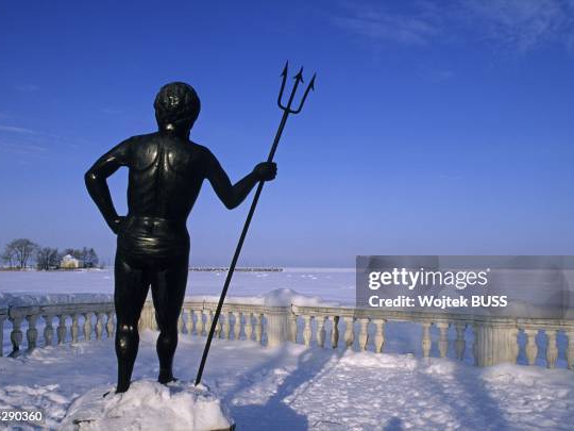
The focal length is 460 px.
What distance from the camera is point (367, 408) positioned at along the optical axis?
4.82 meters

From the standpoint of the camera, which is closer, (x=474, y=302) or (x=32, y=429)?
(x=32, y=429)

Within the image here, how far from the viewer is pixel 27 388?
16.7 feet

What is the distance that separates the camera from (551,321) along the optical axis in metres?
5.90

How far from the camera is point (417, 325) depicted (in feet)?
44.6

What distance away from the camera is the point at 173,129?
3.00 metres

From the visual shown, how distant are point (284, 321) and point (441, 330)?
2552mm

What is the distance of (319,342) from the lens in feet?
24.8

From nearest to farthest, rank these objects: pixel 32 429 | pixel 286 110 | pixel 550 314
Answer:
pixel 286 110, pixel 32 429, pixel 550 314

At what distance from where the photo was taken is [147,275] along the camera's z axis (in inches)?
116

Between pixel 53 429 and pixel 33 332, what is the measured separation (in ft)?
11.6

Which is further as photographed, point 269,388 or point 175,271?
point 269,388

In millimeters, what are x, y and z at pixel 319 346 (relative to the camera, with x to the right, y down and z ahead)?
(535, 2154, 7564)

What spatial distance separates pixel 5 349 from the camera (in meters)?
7.79

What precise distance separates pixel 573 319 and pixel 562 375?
2.32 feet

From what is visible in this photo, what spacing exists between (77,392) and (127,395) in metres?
2.91

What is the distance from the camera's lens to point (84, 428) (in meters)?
2.56

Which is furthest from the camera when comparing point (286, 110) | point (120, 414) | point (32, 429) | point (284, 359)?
point (284, 359)

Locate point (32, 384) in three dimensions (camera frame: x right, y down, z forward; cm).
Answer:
(-292, 194, 535)

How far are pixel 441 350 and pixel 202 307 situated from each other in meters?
4.43

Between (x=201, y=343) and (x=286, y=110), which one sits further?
(x=201, y=343)

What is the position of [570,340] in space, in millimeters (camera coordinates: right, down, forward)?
(3683, 1617, 5893)

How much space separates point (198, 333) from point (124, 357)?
6028 mm
